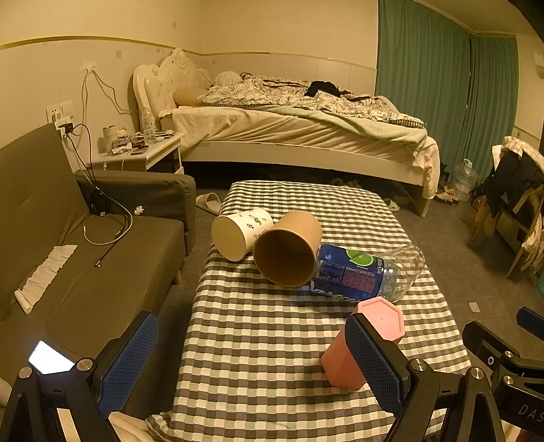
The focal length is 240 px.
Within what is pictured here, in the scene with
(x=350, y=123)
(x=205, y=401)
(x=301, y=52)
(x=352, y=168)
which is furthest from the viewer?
(x=301, y=52)

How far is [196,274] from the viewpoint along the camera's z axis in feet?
3.262

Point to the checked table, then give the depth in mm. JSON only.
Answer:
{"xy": [260, 350], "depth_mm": 242}

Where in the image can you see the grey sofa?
[26,234]

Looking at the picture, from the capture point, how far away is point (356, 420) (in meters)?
0.172

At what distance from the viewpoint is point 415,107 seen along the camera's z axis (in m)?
2.531

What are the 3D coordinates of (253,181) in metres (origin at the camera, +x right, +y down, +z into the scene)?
(-0.048, -0.102, 0.618)

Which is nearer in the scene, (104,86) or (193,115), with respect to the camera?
(104,86)

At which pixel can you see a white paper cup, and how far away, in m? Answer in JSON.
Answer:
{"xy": [240, 234], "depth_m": 0.329}

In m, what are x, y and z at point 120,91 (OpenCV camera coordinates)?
(-0.891, -0.829, 1.100)

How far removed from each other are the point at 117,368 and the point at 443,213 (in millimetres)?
2356

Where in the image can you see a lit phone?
(49,362)

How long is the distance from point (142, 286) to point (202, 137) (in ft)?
3.702

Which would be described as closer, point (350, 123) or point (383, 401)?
point (383, 401)

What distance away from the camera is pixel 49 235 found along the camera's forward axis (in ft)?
1.940

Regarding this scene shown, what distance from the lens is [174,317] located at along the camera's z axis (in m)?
0.794

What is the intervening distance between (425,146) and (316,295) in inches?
62.30

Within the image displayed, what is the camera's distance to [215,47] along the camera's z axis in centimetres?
225.8

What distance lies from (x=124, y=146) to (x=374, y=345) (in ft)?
4.210

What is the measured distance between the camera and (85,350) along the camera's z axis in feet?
1.192

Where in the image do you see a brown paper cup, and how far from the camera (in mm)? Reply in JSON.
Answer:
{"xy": [287, 249], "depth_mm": 362}

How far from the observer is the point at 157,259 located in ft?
2.160
